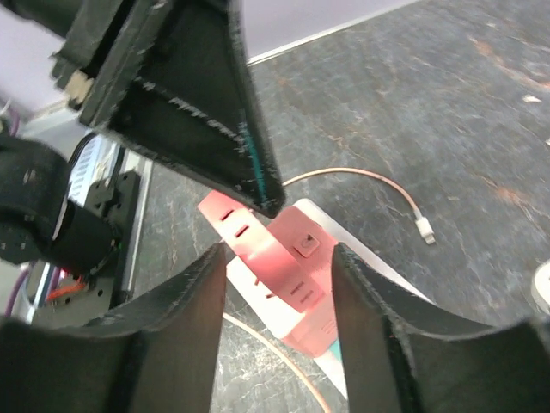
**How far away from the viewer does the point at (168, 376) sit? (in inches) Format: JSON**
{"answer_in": 2.8}

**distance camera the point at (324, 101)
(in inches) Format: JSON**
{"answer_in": 15.5}

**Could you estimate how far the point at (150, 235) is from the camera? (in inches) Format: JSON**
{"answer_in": 15.2}

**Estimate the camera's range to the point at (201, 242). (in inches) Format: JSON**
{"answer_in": 14.0}

